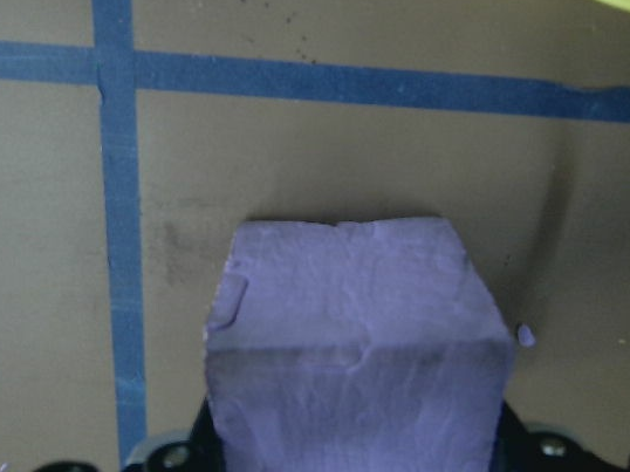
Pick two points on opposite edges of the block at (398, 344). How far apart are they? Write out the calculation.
True size ≈ 6.3 cm
Endpoints: (204, 344), (512, 344)
Apparent size = 512 - 204 = 308 px
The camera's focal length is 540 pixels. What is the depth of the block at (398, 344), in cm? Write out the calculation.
Distance from the camera = focal length · true size / apparent size = 540 · 6.3 / 308 = 11.0 cm
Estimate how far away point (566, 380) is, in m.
0.179
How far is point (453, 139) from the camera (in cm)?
15.0
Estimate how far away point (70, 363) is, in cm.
17.8
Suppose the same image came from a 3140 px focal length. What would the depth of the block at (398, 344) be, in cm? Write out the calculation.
Distance from the camera = focal length · true size / apparent size = 3140 · 6.3 / 308 = 64.2 cm
